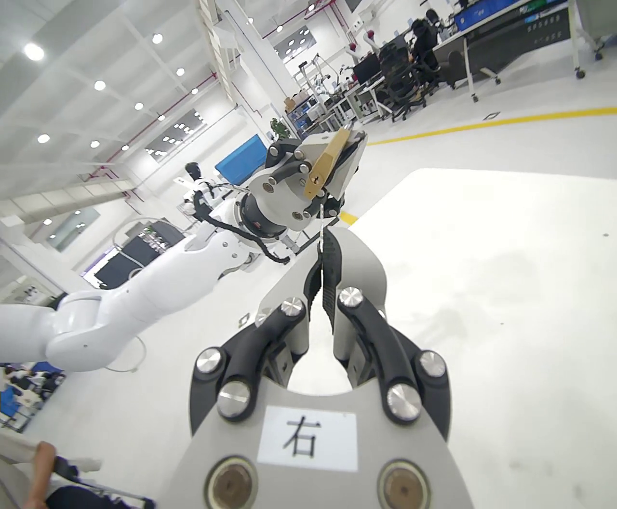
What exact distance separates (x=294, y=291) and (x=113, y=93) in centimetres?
579.6

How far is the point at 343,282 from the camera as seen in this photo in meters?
0.099

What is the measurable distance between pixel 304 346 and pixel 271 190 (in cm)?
16.1

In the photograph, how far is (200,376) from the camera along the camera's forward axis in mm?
66

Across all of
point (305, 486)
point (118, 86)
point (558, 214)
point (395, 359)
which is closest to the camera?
point (305, 486)

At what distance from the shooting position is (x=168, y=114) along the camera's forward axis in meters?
5.613

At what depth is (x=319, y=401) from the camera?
58 mm

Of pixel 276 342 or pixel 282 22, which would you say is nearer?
pixel 276 342

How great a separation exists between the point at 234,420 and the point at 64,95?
5.193m

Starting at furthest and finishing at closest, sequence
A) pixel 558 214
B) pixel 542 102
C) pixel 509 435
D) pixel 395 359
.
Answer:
1. pixel 542 102
2. pixel 558 214
3. pixel 509 435
4. pixel 395 359

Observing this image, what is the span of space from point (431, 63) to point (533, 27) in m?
1.804

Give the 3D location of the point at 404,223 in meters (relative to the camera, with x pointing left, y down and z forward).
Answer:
(-0.190, -0.040, 0.451)

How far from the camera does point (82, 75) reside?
3061mm

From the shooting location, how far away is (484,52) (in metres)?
2.277

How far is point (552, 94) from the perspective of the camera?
5.571ft

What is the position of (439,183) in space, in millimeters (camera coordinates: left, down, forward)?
(-271, -123, 470)

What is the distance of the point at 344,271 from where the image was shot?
0.101 m

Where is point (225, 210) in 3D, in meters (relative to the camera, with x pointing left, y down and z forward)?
(0.101, -0.041, 0.285)

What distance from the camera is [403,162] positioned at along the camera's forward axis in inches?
99.37

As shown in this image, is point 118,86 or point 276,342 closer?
point 276,342

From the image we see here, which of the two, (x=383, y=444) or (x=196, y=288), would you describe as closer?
(x=383, y=444)

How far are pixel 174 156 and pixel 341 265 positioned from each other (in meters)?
6.957

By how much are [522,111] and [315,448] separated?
2.752m
